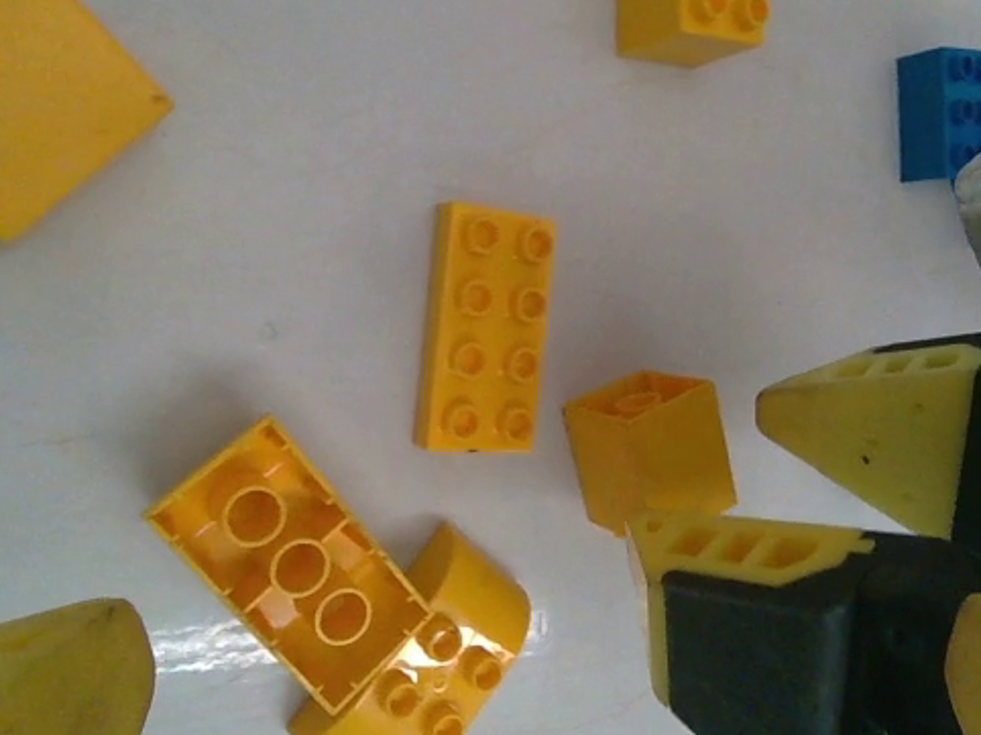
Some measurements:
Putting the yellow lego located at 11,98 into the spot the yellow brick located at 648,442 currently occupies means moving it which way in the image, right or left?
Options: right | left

right

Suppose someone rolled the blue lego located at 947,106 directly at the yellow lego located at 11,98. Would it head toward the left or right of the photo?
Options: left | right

left

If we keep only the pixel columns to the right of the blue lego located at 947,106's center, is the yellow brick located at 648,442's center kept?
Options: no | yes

no

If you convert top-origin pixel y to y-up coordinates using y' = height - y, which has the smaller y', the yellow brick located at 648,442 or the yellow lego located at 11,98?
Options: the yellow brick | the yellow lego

the yellow brick

